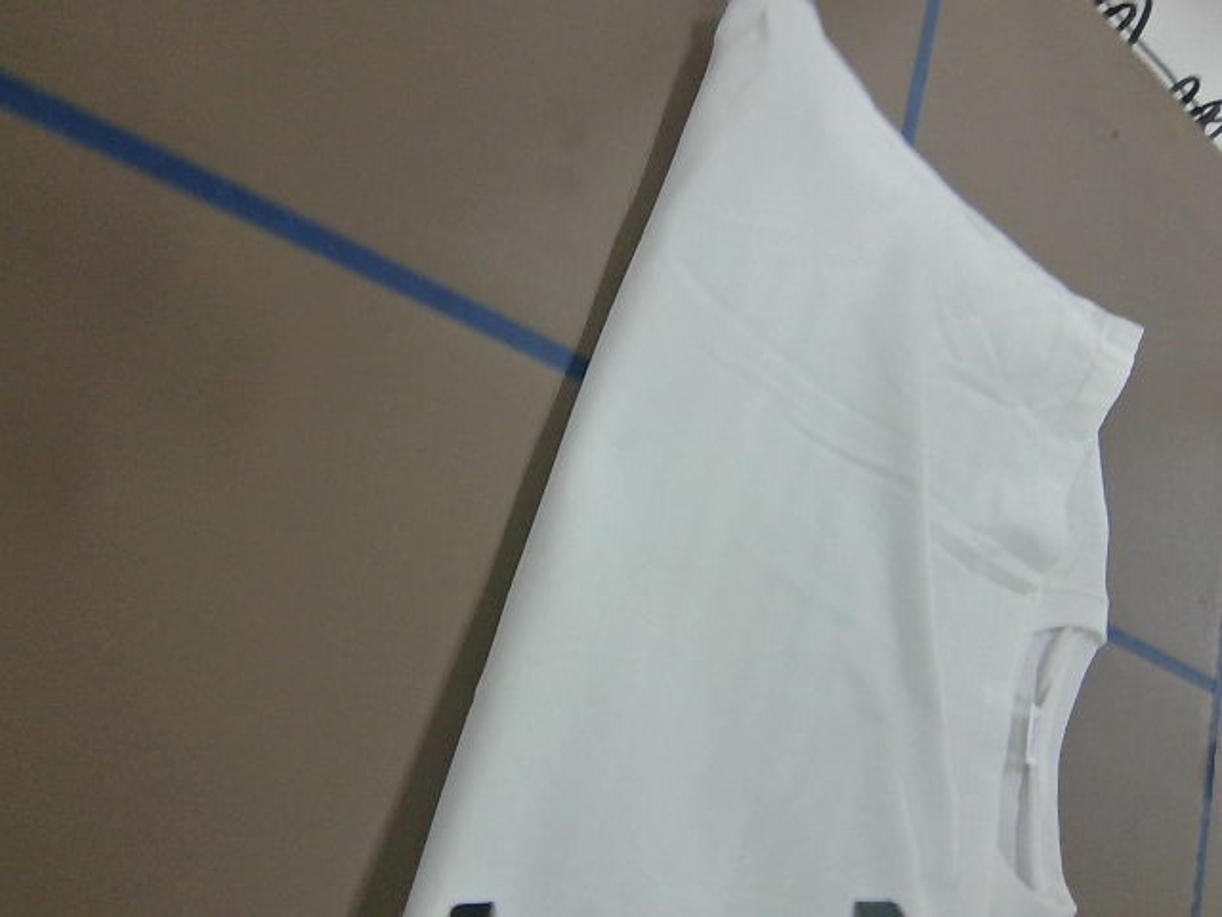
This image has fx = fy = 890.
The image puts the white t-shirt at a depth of 381 mm.
